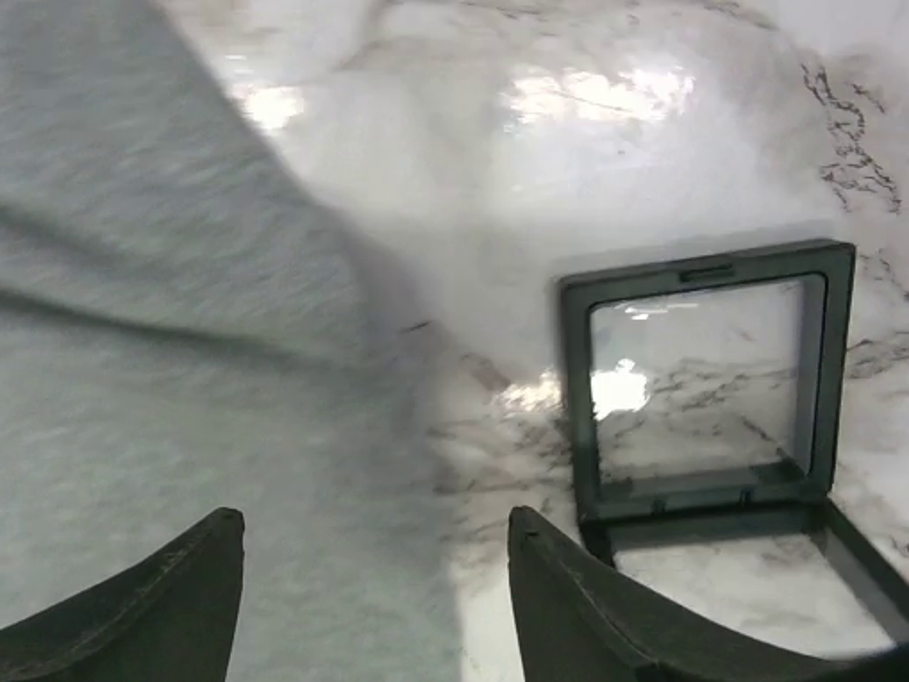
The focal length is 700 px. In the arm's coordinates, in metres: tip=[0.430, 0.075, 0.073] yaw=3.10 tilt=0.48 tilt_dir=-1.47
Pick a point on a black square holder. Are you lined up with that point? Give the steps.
Black square holder: at (772, 497)
Spot straight below the gripper: (394, 422)
Offset right in the image ≈ 0.106 m
Offset up in the image ≈ -0.018 m
Image right, in the arm's axes = (cos(yaw), sin(yaw)) = (cos(3.10), sin(3.10)) = (-0.999, 0.042)
Image up, in the arm's axes = (-sin(yaw), cos(yaw)) = (-0.042, -0.999)
Move = offset right * image right + offset up * image up = 0.106 * (-0.999, 0.042) + (-0.018) * (-0.042, -0.999) = (-0.105, 0.022) m
New position = tip + move = (0.430, 0.075) + (-0.105, 0.022) = (0.325, 0.097) m
Distance to move = sqrt((-0.105)^2 + 0.022^2) = 0.107 m
Lined up (within 0.02 m)? 0.107 >= 0.02, so no
